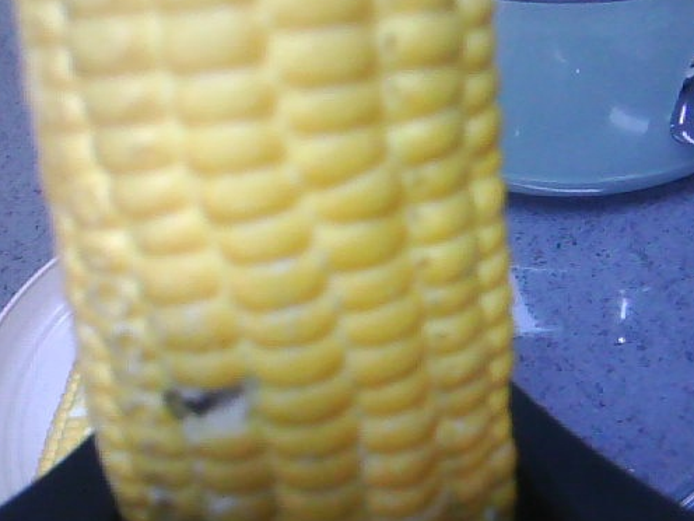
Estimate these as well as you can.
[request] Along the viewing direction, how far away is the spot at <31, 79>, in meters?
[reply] 0.066 meters
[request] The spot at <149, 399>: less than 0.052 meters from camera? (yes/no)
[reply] no
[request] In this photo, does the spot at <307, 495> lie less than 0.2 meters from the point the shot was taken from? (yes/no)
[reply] yes
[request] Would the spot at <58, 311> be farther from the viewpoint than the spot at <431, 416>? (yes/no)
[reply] yes
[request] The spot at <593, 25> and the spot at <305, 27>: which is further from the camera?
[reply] the spot at <593, 25>
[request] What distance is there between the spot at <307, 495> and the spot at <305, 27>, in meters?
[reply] 0.048 meters
